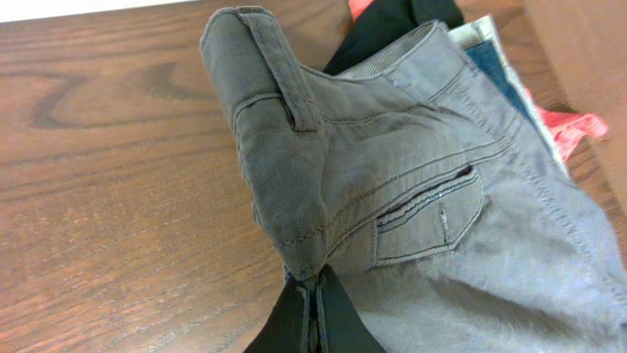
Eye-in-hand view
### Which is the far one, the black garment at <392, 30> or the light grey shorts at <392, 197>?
It would be the black garment.

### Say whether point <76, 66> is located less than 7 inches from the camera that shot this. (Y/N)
N

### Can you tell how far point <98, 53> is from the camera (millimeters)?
Around 278 millimeters.

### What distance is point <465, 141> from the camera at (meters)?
Maybe 0.295 meters.

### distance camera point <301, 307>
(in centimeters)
6.9 centimeters from the camera.

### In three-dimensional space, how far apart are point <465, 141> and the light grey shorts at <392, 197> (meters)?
Straight line: 0.097 meters.

